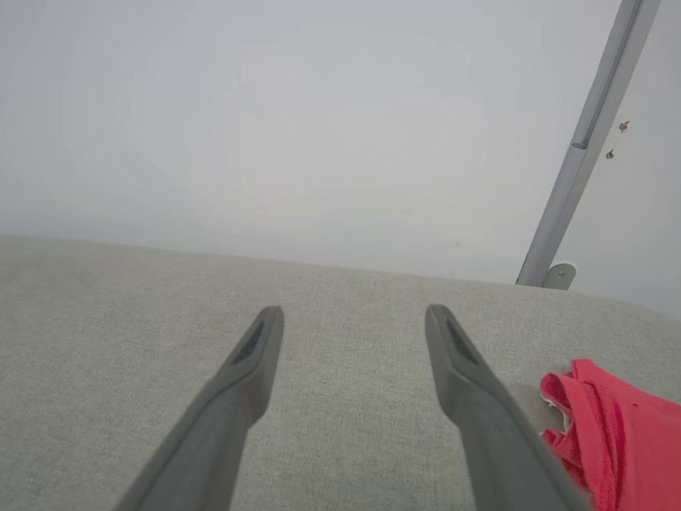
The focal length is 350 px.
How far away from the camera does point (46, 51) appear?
45.5 cm

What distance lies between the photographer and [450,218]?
51.5 centimetres

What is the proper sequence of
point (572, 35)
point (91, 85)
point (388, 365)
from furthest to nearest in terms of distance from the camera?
point (91, 85) > point (572, 35) > point (388, 365)

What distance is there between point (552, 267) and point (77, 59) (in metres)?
0.777

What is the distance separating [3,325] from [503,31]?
1.907 feet

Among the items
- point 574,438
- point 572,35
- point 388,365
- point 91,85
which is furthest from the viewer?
point 91,85

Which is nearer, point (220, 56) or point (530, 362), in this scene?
point (530, 362)

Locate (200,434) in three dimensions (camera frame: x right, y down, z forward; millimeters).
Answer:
(-26, 33, 65)

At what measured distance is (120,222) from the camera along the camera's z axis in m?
0.600

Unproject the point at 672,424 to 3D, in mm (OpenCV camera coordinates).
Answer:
(192, 98, 193)

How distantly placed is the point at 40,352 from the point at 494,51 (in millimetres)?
535

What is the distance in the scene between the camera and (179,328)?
309mm

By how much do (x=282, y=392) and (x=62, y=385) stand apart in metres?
0.165

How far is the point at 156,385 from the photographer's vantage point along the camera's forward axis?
0.855ft

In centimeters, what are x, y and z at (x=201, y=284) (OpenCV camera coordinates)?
(-14.2, 3.0, 36.2)

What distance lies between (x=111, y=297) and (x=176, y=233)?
269 millimetres

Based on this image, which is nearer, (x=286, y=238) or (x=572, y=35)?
(x=572, y=35)

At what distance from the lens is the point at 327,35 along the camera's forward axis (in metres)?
0.404

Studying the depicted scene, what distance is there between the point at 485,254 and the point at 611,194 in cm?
20.7

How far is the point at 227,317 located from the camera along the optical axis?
322 mm

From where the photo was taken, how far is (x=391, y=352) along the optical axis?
11.47 inches

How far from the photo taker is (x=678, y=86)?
0.425 metres

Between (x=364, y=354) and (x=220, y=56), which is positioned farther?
(x=220, y=56)
